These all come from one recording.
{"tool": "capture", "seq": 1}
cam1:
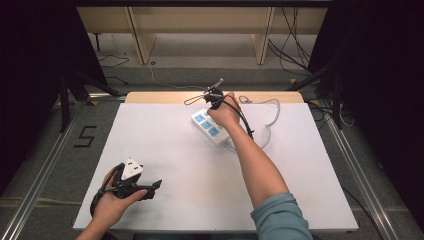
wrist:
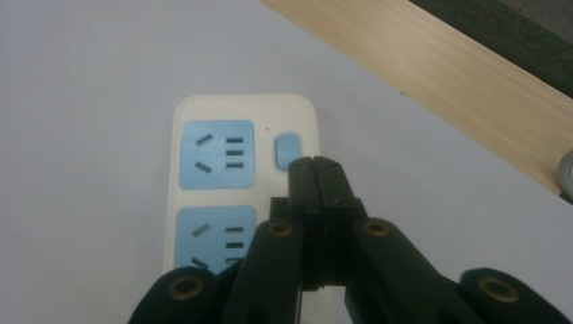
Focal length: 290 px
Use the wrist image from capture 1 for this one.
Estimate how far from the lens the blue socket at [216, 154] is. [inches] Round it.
5in.
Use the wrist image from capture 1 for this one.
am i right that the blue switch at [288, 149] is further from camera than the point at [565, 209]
No.
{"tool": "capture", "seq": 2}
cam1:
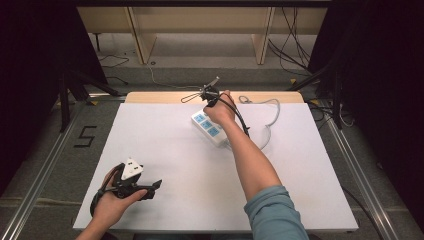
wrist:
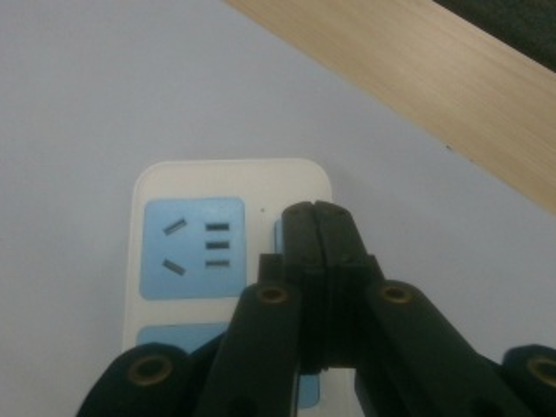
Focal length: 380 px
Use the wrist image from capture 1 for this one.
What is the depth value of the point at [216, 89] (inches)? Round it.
7in.
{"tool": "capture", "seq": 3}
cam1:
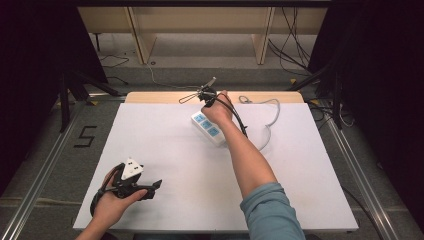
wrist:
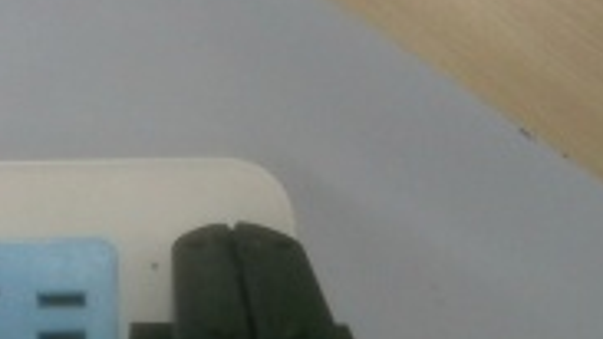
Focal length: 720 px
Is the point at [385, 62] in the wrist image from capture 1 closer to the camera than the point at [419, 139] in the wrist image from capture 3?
No.
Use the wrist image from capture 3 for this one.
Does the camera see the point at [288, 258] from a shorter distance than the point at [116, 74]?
Yes.
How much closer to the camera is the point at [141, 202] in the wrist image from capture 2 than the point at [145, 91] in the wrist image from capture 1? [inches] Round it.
2in.
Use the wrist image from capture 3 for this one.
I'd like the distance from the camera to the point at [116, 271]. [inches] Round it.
5in.
